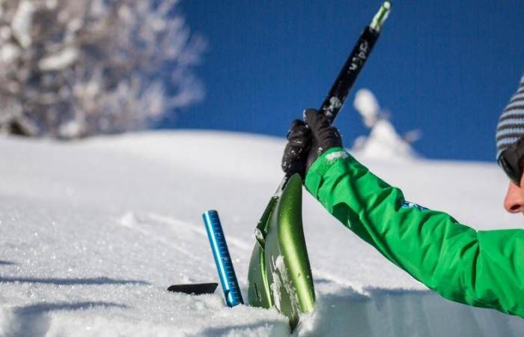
1. Please report the distance between the lens and the black glove @ (308, 142). Use metres. Tell me briefly.
The range from the camera to the black glove @ (308, 142) is 1.31 m.
